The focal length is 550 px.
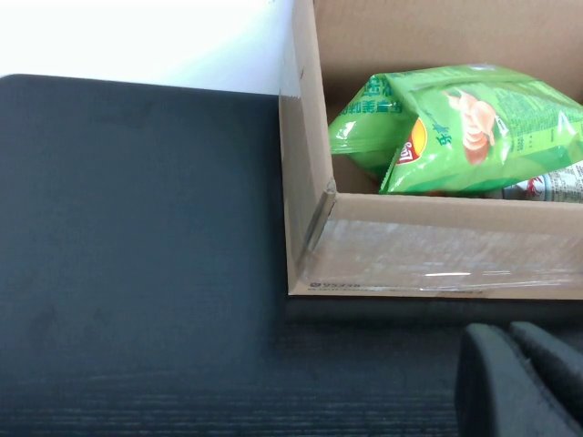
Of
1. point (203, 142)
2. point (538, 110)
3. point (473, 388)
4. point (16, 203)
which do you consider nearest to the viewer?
point (473, 388)

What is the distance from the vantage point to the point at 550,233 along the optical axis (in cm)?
35.2

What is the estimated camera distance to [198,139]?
0.516 meters

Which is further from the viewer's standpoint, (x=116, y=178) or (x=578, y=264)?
(x=116, y=178)

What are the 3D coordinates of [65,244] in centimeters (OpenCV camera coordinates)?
(-17.6, 1.4, 43.6)

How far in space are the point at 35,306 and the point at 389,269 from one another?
0.258m

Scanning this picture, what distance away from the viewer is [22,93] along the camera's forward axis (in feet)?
1.679

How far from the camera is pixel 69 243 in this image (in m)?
0.437

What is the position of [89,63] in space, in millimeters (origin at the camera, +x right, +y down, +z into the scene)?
(-184, -151, 513)

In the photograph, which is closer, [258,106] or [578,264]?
[578,264]

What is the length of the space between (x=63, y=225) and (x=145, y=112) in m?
0.140

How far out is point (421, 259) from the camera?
0.377m

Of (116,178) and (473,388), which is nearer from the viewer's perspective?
(473,388)

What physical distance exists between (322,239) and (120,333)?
17.0 centimetres

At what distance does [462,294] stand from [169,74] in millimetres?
334

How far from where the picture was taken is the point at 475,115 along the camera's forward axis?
14.17 inches

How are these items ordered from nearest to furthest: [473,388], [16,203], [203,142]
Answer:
[473,388] → [16,203] → [203,142]

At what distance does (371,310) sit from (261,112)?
8.98 inches

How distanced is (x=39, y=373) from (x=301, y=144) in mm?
242

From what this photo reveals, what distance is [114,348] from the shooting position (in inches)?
15.67

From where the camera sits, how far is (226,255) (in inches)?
17.85

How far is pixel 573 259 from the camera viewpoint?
38.8 centimetres

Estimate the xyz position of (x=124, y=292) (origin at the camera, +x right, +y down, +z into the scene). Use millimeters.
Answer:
(-125, 51, 422)
